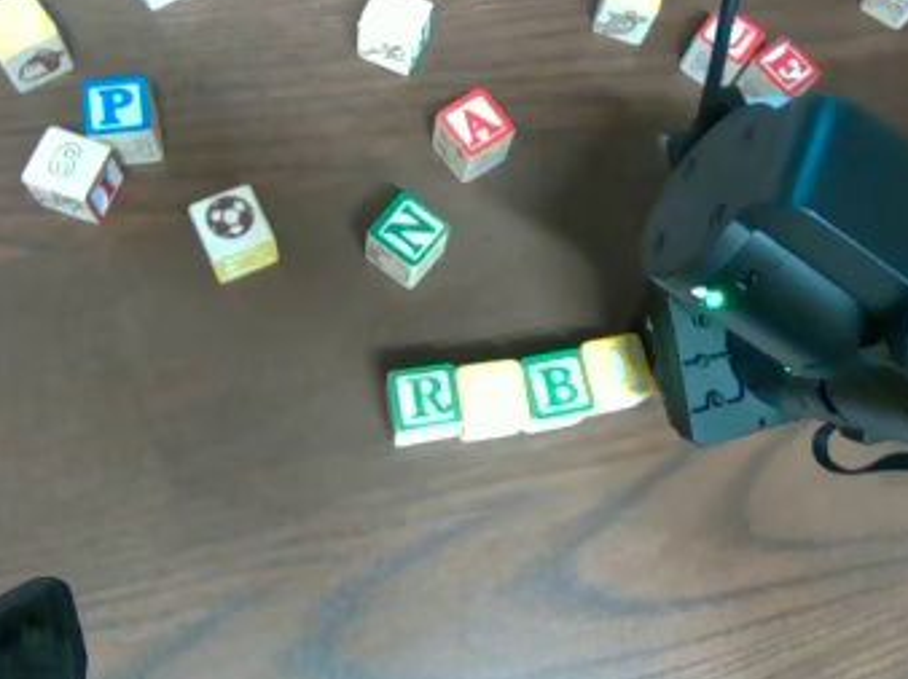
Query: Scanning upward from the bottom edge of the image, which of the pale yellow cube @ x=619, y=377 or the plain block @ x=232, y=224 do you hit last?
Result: the plain block
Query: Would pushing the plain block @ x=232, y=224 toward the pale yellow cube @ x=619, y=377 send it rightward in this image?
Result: yes
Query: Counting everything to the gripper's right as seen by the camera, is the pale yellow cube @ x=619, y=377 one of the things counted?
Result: yes
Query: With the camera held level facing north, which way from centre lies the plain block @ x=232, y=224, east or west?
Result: west
